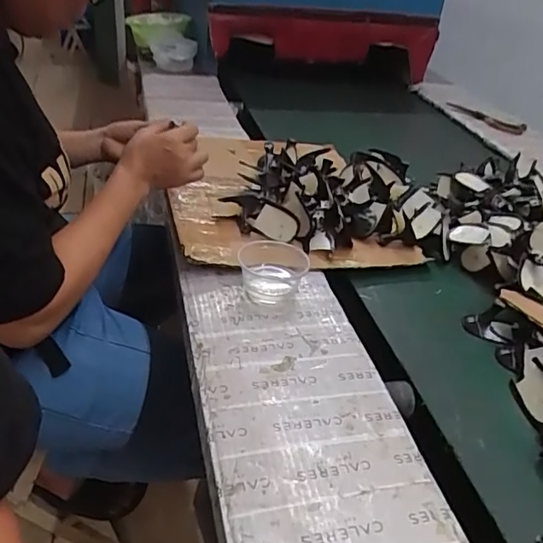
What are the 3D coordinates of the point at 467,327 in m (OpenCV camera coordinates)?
(0.261, 0.074, 0.715)

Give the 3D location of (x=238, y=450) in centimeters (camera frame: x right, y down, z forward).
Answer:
(-3.0, 16.5, 49.7)

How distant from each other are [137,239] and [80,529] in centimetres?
56.5

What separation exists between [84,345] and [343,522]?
1.355 ft

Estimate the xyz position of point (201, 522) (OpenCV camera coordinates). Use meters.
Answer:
(-0.155, 0.561, 1.199)

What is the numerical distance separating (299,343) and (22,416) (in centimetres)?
31.0

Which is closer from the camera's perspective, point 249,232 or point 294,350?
point 294,350

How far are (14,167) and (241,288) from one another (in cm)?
29.3

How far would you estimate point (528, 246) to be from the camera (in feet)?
2.493

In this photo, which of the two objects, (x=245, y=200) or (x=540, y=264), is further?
(x=245, y=200)

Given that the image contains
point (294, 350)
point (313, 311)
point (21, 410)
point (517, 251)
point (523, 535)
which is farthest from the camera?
point (517, 251)

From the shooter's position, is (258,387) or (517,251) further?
(517,251)

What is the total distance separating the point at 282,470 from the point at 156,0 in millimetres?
1947

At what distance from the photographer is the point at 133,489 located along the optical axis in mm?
985

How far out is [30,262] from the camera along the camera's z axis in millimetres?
574

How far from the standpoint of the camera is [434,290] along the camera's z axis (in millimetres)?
775

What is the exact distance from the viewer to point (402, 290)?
0.767m

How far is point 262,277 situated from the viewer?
0.688 m

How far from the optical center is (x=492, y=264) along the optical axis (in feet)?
2.636

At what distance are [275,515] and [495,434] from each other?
0.258 meters

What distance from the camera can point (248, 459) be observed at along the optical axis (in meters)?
0.488

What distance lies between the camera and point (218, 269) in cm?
70.9

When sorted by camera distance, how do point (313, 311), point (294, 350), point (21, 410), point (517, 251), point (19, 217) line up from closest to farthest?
point (21, 410) < point (19, 217) < point (294, 350) < point (313, 311) < point (517, 251)
